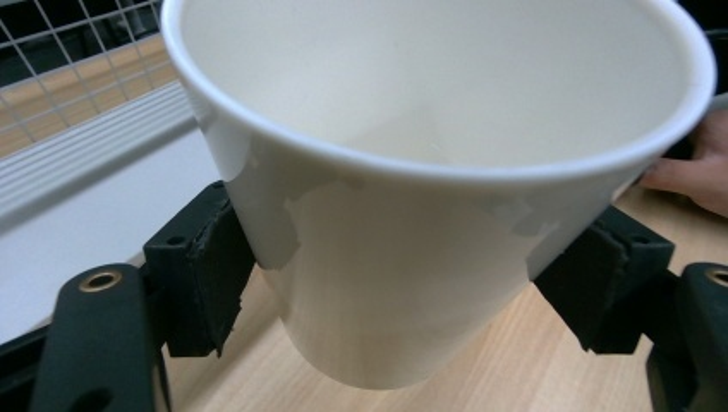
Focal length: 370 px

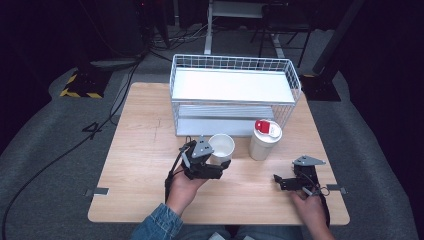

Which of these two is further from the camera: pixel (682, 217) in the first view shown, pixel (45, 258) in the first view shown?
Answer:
Pixel (682, 217) in the first view shown.
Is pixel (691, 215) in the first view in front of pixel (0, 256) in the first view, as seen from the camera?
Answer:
No.
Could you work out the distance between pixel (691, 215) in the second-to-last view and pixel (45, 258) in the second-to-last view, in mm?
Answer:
451 millimeters.
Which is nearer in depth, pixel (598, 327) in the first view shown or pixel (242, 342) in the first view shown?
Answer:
Pixel (598, 327) in the first view shown.
